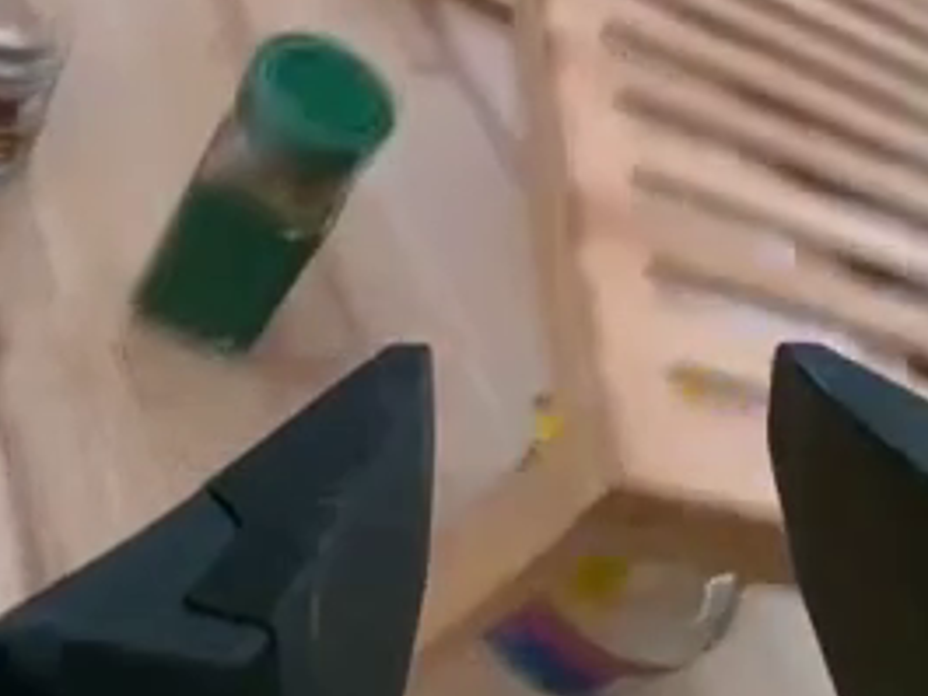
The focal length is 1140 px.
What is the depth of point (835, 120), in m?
0.334
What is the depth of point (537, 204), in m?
0.262
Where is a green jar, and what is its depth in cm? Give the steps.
Position in the image: (309, 124)
Endpoints: (204, 161), (332, 227)
Size in the image = sqrt((332 - 204)^2 + (227 - 161)^2) = 144 px
Actual size ≈ 4.1 cm
Distance = focal length * actual size / size in the image = 1140 * 4.1 / 144 = 32.5 cm
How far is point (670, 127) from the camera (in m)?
0.287
